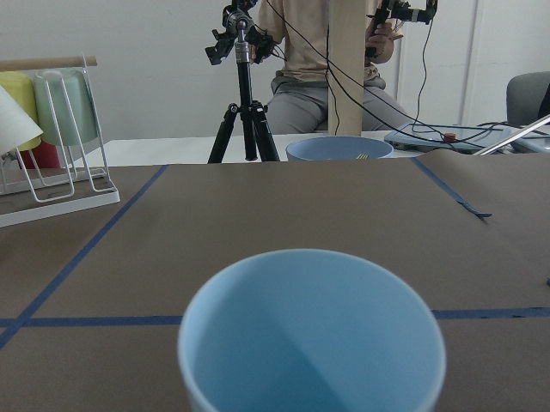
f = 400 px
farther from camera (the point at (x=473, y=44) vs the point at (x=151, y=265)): the point at (x=473, y=44)
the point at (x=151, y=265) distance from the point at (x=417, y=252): 241 millimetres
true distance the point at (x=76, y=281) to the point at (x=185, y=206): 172 millimetres
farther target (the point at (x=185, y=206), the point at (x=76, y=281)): the point at (x=185, y=206)
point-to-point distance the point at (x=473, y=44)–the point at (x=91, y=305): 2632 millimetres
